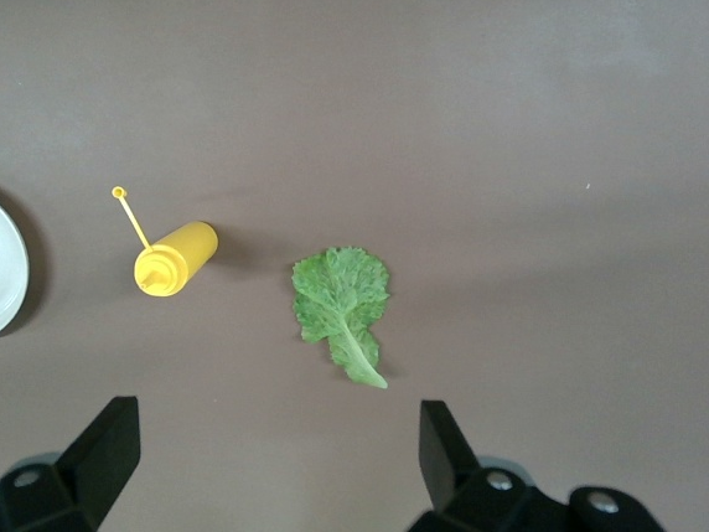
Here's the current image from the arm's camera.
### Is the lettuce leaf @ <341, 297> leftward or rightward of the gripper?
Right

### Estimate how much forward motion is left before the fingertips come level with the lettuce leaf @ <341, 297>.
14.9 inches

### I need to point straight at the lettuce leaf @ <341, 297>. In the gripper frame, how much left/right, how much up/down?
Right 1.7 inches, down 2.1 inches

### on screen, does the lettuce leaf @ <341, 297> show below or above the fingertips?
Above

